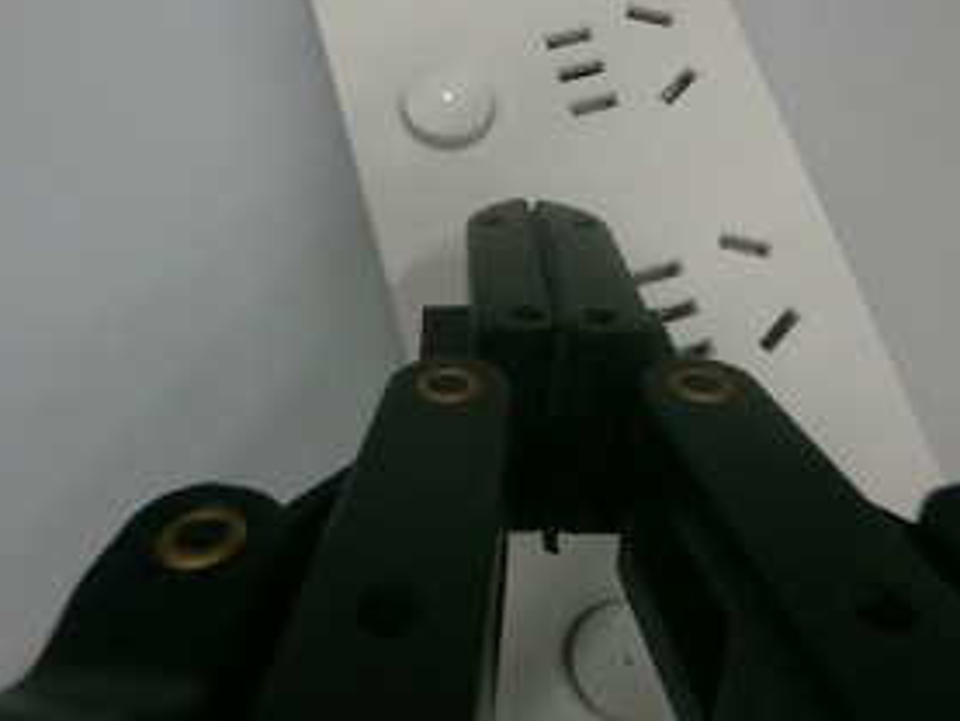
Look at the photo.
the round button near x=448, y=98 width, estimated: 1.4 cm
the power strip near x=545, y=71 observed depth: 12.5 cm
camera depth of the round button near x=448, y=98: 12.2 cm
